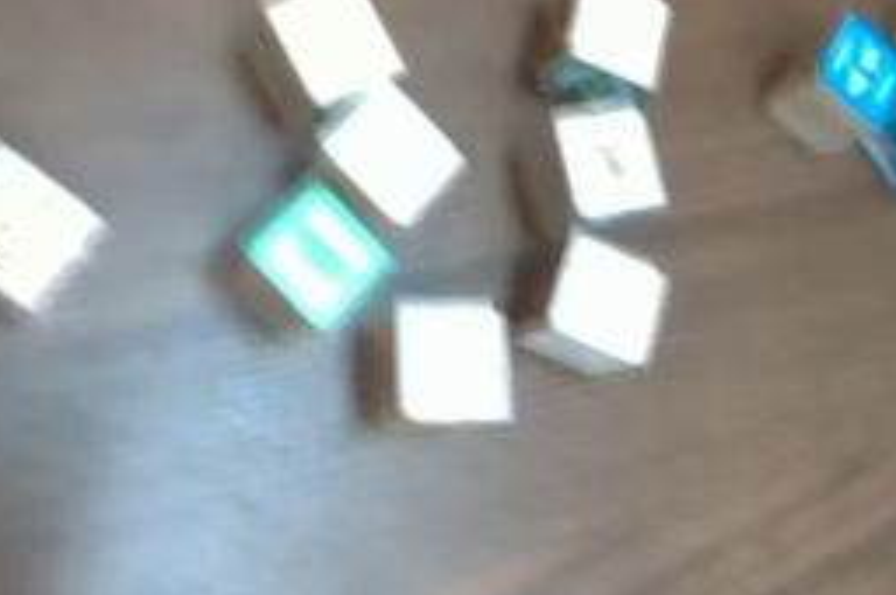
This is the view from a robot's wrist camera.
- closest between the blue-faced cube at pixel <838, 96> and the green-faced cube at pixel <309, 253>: green-faced cube
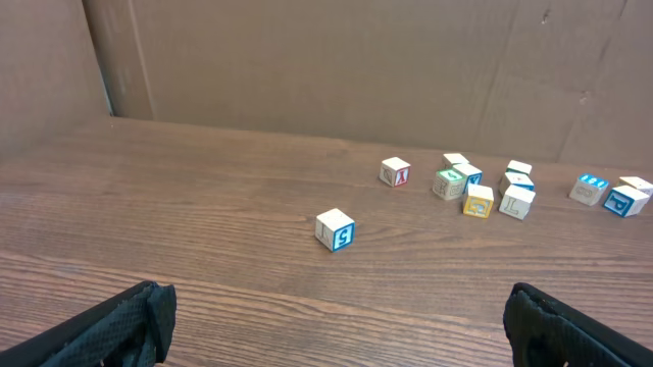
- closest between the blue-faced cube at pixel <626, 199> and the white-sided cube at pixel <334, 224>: white-sided cube
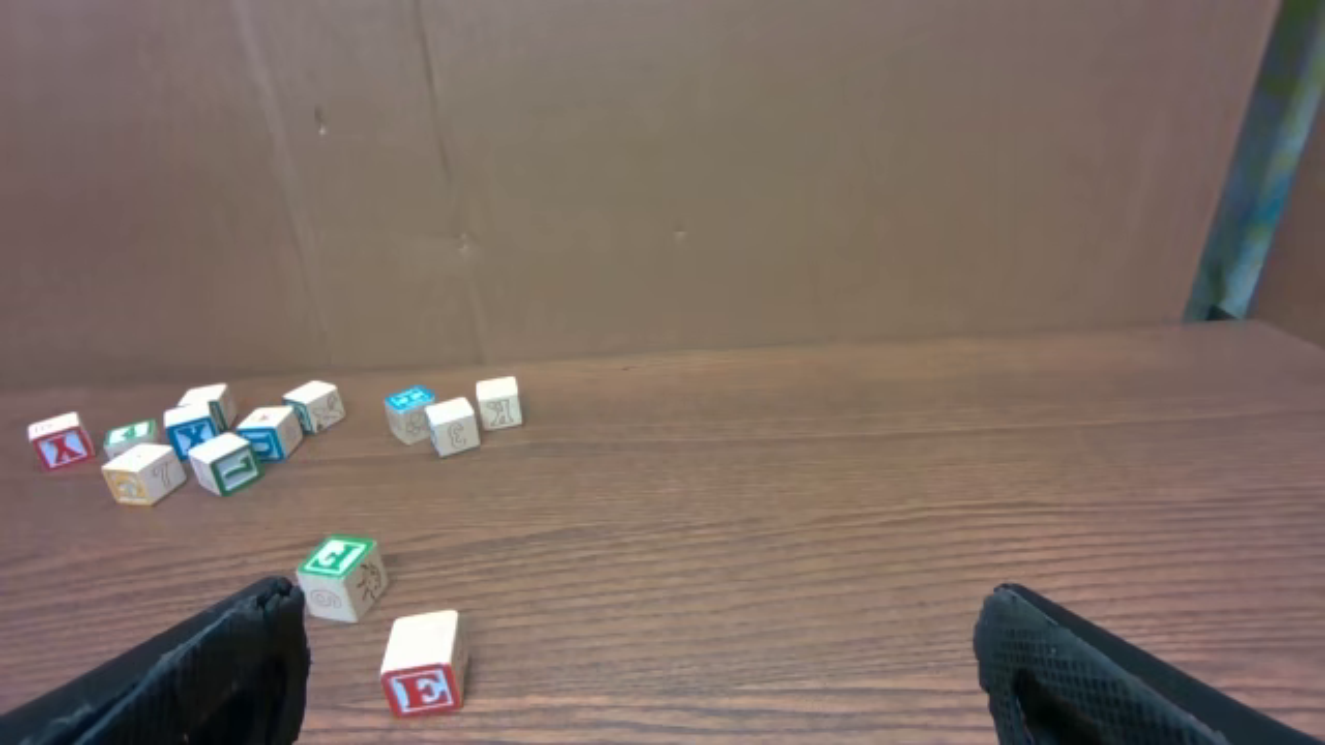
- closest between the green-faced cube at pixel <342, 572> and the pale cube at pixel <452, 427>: green-faced cube
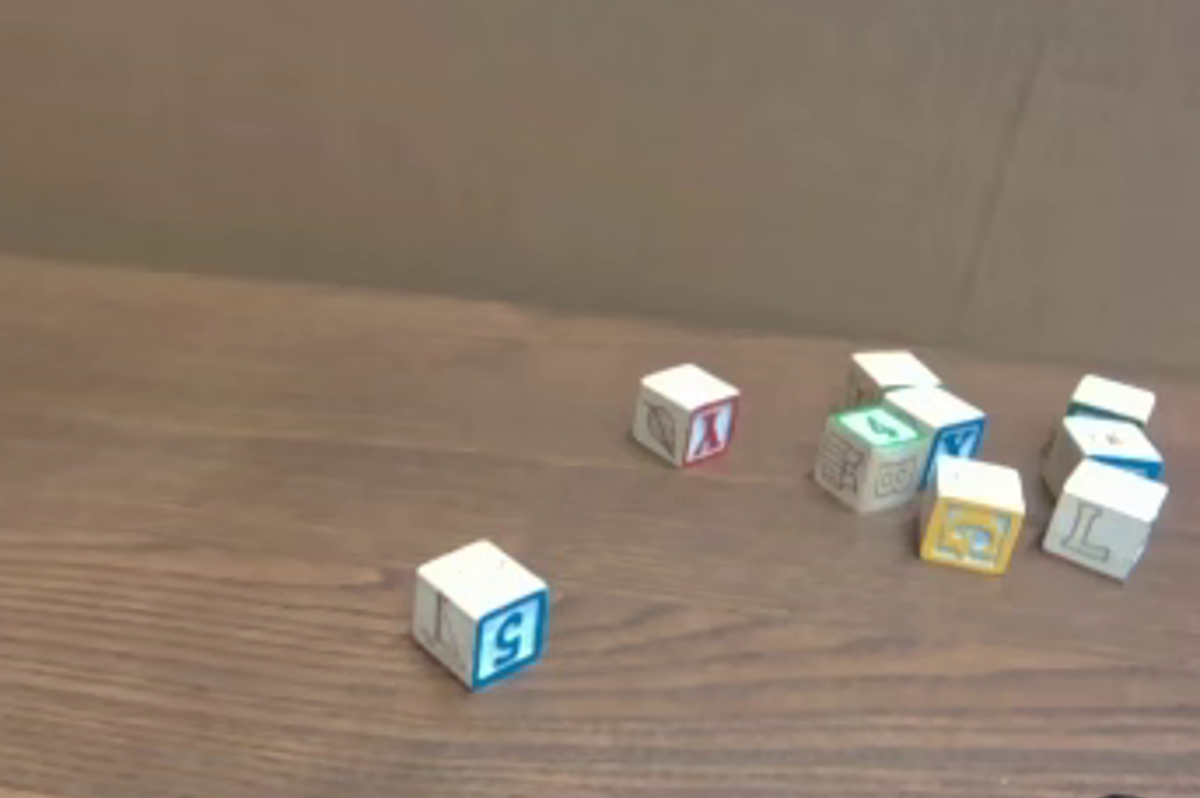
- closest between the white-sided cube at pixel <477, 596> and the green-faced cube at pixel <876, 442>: white-sided cube
